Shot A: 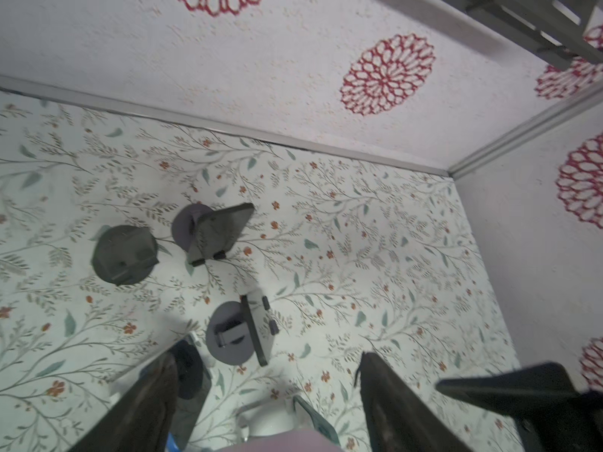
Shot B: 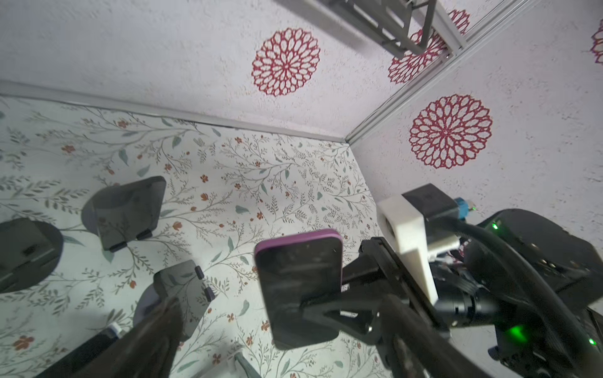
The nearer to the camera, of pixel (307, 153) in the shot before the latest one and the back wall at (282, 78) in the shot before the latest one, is the back wall at (282, 78) in the shot before the latest one.
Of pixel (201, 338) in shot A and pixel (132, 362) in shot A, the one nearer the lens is pixel (132, 362) in shot A.
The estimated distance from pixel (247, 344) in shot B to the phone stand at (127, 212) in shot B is 27.4 centimetres.
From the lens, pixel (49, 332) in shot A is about 27.4 centimetres away.
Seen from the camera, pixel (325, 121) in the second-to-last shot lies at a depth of 59.0 centimetres.
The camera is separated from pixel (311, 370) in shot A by 42.0 centimetres.
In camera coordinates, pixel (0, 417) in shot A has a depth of 23.4 centimetres.
